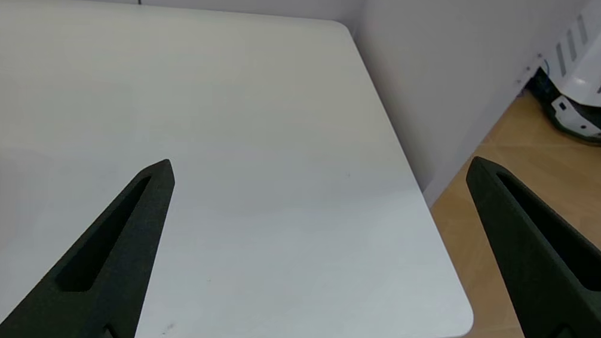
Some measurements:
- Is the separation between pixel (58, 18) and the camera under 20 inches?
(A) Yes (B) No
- B
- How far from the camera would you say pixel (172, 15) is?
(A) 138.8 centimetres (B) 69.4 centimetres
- B
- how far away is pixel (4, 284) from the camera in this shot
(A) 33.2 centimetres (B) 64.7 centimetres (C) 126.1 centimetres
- A
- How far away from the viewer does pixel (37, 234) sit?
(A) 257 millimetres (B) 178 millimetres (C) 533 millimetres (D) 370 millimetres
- D
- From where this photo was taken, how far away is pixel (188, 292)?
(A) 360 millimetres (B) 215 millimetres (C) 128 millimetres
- A
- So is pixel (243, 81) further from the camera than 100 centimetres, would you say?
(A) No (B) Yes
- A
